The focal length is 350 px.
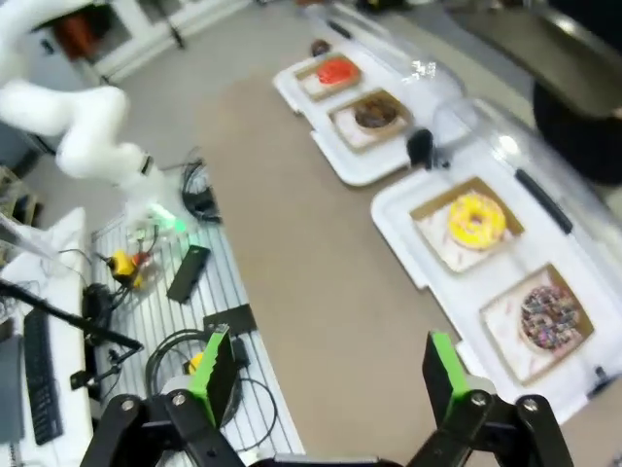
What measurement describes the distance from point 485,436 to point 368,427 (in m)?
0.412

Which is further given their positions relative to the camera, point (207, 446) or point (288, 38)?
point (288, 38)

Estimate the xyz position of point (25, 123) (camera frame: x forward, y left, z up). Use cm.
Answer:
(52.6, 59.5, 24.6)

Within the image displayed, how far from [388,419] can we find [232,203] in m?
0.502

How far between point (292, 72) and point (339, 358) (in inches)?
27.85

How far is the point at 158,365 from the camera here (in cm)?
71.2

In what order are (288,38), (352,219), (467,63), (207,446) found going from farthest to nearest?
(288,38)
(467,63)
(352,219)
(207,446)

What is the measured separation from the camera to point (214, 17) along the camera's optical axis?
11.126 ft

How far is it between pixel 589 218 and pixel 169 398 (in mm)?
419

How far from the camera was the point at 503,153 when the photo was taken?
37.1 cm

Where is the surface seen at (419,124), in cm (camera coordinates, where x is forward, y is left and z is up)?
(65.3, -21.3, 23.3)

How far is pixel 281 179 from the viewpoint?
707 mm

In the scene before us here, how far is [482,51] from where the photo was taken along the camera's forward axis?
202.2 cm

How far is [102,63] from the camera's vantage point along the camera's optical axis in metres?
3.253

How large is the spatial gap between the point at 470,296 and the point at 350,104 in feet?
1.549

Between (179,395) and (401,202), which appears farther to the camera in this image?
(401,202)

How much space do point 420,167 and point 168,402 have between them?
0.610 m

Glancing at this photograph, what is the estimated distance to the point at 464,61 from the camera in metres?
2.005

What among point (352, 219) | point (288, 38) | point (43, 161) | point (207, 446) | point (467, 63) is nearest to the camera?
point (207, 446)

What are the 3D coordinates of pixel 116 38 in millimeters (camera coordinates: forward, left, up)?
(3106, 2236, 2317)

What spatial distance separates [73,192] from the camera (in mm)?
2623

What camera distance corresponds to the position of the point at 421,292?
1.698 feet

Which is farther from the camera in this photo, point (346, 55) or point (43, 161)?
point (43, 161)
